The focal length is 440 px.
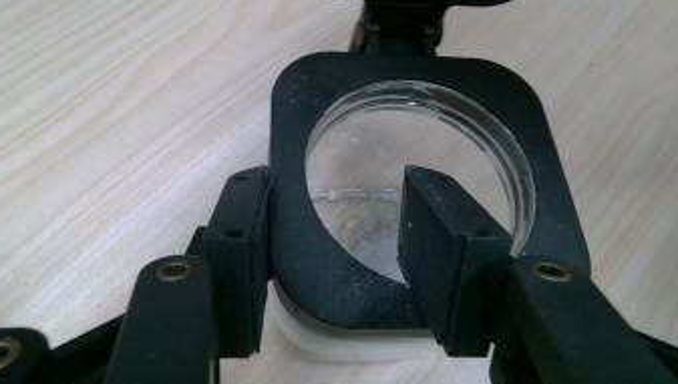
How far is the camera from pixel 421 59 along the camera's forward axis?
0.410 ft

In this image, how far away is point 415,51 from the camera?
0.427ft

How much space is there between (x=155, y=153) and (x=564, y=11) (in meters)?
0.25

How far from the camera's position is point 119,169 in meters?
0.18

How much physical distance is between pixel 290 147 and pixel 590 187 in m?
0.18

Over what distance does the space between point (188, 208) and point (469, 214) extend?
0.13 m

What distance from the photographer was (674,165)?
23.1cm

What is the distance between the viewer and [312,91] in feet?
0.35

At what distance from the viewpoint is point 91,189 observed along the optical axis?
17.7cm

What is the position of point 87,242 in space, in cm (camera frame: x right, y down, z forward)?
(-10.1, 2.0, 16.7)

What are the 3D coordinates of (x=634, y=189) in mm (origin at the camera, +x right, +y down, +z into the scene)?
(142, -1, 221)

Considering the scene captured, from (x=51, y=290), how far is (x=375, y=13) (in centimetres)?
15.2

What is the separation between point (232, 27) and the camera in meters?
0.23

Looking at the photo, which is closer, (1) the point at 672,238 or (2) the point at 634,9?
(1) the point at 672,238

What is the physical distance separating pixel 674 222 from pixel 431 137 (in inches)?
4.77

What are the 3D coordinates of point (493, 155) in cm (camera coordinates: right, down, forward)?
(4.3, -1.0, 12.6)

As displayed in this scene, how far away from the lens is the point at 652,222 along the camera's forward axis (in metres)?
0.21

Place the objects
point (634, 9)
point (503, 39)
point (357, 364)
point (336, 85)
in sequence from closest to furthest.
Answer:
point (336, 85) → point (357, 364) → point (503, 39) → point (634, 9)

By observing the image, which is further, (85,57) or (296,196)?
(85,57)

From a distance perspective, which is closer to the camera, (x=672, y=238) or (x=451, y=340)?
(x=451, y=340)

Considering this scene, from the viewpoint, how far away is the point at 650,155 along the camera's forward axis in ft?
0.76

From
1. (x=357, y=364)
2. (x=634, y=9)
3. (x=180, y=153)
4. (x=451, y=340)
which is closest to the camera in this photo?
(x=451, y=340)

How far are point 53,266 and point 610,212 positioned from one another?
0.24 m
